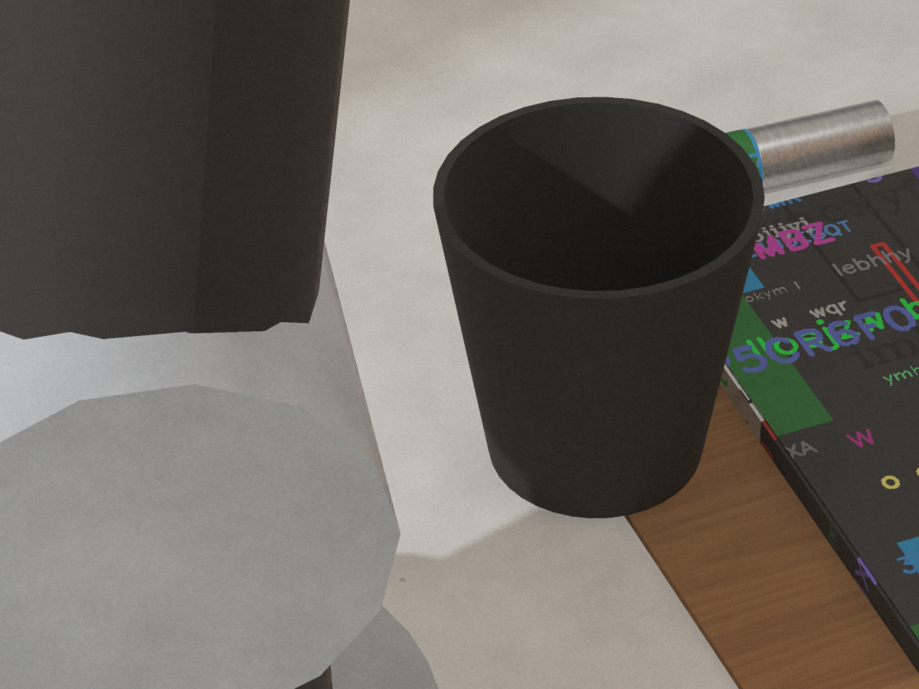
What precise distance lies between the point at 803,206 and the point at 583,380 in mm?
165

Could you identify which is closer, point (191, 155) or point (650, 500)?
point (191, 155)

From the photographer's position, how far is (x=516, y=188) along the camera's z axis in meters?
0.731

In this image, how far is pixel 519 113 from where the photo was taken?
721 millimetres

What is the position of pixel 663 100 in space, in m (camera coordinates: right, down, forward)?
(0.070, -0.083, 0.885)

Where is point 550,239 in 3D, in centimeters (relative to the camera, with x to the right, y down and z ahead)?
(2.6, -3.0, 74.5)

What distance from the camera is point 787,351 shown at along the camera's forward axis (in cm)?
76.7

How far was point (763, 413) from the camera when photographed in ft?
2.450

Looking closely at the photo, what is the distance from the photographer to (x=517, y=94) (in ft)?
2.921

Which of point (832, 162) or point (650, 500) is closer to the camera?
point (650, 500)

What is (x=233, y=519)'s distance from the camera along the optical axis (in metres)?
0.517

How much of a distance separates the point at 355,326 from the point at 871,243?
0.532 ft

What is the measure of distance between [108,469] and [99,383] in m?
0.019

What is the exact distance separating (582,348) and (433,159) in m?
0.203

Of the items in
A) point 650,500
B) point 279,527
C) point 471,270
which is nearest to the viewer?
point 279,527

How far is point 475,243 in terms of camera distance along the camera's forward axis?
0.724m

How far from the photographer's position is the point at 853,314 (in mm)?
779
